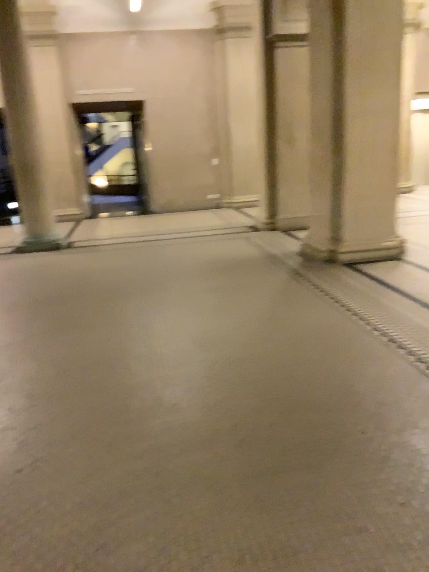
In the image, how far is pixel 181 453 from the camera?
2.45 m

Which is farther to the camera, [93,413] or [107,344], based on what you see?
[107,344]

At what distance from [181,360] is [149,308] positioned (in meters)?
1.26

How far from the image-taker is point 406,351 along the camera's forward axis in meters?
3.48

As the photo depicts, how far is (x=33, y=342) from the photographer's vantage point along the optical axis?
403cm

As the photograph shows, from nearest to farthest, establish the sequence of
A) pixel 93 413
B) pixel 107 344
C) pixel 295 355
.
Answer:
pixel 93 413 → pixel 295 355 → pixel 107 344

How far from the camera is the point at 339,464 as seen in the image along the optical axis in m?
2.29

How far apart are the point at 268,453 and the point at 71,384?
1505 millimetres

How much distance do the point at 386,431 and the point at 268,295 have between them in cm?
249

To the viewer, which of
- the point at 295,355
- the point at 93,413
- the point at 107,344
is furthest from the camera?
the point at 107,344

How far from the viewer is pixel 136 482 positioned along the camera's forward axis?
7.38 ft

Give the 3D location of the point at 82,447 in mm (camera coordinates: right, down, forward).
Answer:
(-696, 889, 2541)

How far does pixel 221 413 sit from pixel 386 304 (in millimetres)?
2337

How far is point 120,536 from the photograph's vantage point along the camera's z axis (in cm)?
195

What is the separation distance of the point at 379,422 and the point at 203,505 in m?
1.11

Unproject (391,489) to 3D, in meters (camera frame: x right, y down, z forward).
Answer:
(0.79, 0.93, 2.12)

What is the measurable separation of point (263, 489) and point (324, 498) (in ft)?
0.87

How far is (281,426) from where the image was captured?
2629mm

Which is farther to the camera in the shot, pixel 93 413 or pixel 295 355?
pixel 295 355

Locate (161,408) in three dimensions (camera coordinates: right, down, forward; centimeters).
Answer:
(-32, 78, 288)

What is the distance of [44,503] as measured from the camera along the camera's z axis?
215 centimetres

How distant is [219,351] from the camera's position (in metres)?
3.68

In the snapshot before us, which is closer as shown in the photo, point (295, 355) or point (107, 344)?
point (295, 355)
